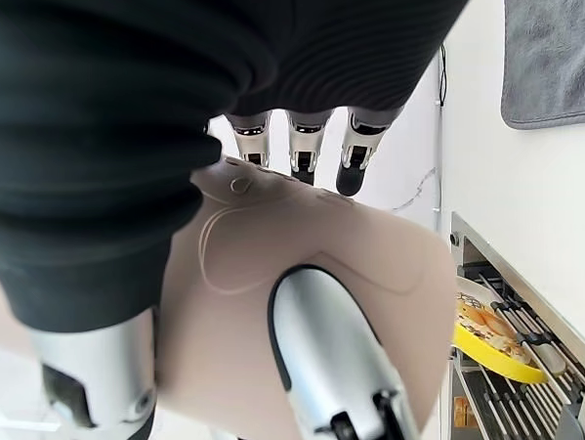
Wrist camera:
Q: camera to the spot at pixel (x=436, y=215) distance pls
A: Relative to the camera, the spot at pixel (x=436, y=215) sits at a depth of 72.7 cm.
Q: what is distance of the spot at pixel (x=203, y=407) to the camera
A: The camera is separated from the spot at pixel (x=203, y=407) by 8.9 cm.
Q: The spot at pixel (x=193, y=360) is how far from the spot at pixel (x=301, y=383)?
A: The straight-line distance between the spot at pixel (x=301, y=383) and the spot at pixel (x=193, y=360) is 3.8 cm.
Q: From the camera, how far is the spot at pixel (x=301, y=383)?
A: The spot at pixel (x=301, y=383) sits 6.8 cm from the camera.
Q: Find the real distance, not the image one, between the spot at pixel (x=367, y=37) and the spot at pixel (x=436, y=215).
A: The Euclidean distance from the spot at pixel (x=367, y=37) to the spot at pixel (x=436, y=215) measures 73.3 cm.
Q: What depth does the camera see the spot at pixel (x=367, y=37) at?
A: The estimated depth of the spot at pixel (x=367, y=37) from the camera is 6.5 cm.
